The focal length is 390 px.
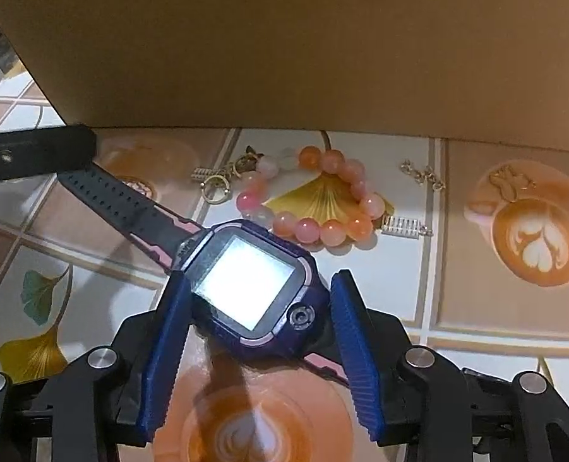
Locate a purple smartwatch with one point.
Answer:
(252,279)

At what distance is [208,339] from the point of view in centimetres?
12.4

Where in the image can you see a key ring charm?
(221, 181)

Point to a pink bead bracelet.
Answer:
(309, 197)

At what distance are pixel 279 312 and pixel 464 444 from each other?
0.07 m

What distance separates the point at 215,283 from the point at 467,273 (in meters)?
0.08

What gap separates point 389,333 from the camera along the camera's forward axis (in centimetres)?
9.0

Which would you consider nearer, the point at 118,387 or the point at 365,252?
the point at 118,387

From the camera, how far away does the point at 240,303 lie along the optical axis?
11.7 cm

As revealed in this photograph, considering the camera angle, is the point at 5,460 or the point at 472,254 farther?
the point at 472,254

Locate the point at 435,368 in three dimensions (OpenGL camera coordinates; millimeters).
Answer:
(32, -30, -74)

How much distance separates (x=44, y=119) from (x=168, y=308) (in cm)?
17.9

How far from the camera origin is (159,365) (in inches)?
3.12

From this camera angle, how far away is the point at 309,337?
11.4 cm

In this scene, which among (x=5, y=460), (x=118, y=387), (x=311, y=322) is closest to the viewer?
(x=5, y=460)

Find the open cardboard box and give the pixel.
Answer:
(319, 11)

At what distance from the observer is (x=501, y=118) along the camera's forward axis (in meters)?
0.14

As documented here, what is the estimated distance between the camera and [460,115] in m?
0.14

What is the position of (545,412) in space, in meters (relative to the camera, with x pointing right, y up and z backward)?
(0.052, -0.037, -0.058)

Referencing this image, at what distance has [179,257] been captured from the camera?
0.13 m

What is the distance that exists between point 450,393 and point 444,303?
56 millimetres
